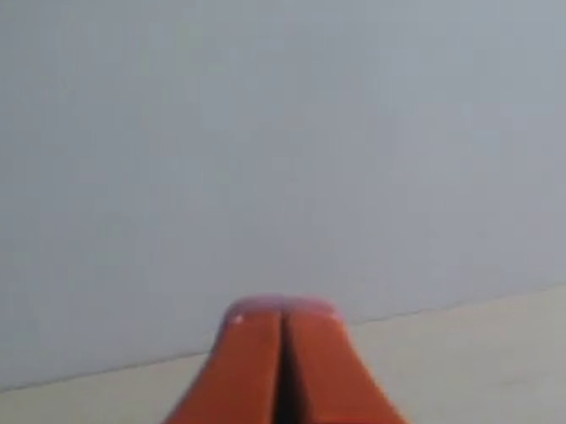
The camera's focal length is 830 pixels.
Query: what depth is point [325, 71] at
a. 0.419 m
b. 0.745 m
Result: b
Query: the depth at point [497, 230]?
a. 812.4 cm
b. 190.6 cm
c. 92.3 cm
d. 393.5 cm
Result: c
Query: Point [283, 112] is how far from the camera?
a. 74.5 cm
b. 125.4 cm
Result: a
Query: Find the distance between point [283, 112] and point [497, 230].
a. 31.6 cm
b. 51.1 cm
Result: a
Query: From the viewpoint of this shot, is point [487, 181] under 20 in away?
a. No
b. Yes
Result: a
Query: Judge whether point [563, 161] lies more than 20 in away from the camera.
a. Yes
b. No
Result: a
